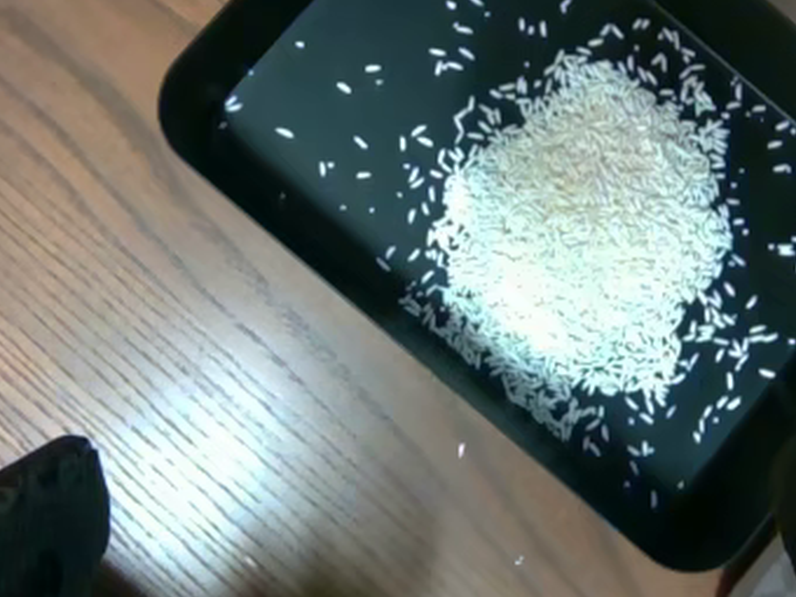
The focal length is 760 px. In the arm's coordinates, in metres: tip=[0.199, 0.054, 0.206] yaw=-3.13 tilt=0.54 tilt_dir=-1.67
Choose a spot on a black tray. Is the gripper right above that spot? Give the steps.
Black tray: pixel (340, 8)
Where the gripper would land: (399, 330)
Error right in the image: about -0.026 m
Error up in the image: about 0.132 m
Image right, in the arm's axes = (cos(yaw), sin(yaw)) = (cos(-3.13), sin(-3.13)) = (-1.000, -0.012)
Image up, in the arm's axes = (-sin(yaw), cos(yaw)) = (0.012, -1.000)
Move = error right * image right + error up * image up = -0.026 * (-1.000, -0.012) + 0.132 * (0.012, -1.000) = (0.028, -0.132) m
New position = tip + move = (0.199, 0.054) + (0.028, -0.132) = (0.227, -0.078) m
Length of the move = sqrt(0.028^2 + (-0.132)^2) = 0.135 m
Lined up (within 0.02 m)? 0.135 >= 0.02, so no
